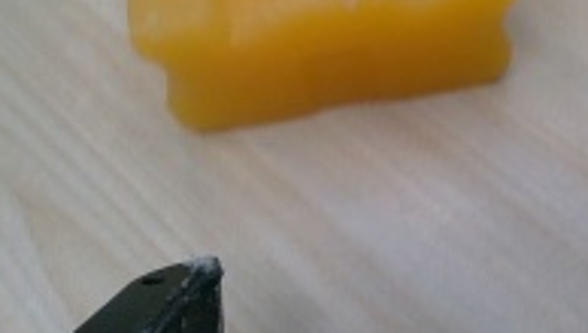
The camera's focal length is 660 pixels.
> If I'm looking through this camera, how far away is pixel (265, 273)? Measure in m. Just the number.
0.128
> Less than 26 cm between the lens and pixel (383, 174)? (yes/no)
yes
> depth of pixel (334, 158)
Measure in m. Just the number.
0.139
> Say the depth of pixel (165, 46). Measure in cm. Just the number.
12.7
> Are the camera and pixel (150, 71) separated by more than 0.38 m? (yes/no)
no
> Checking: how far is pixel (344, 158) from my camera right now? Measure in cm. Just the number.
13.9
